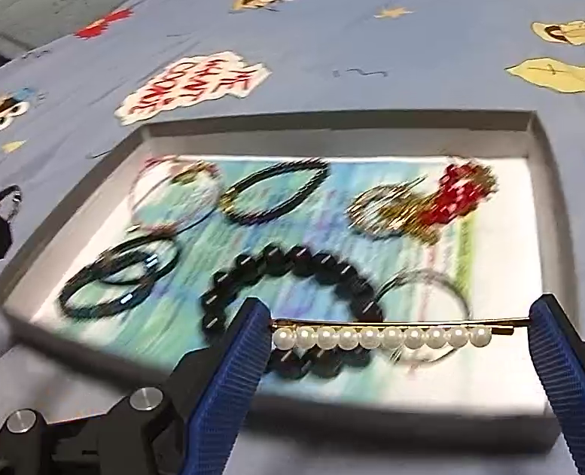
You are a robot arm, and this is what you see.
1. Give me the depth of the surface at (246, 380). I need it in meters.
It's roughly 0.104 meters from the lens.
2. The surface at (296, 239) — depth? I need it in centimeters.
It's roughly 25.9 centimeters from the lens.
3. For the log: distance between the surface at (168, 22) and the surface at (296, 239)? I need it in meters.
They're about 0.571 meters apart.
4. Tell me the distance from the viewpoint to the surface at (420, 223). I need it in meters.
Around 0.243 meters.
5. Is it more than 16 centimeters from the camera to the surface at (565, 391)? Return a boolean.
False
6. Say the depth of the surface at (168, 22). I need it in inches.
Roughly 26.3 inches from the viewpoint.
